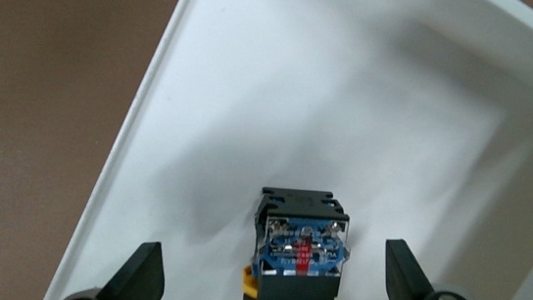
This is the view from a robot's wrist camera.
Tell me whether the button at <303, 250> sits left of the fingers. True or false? false
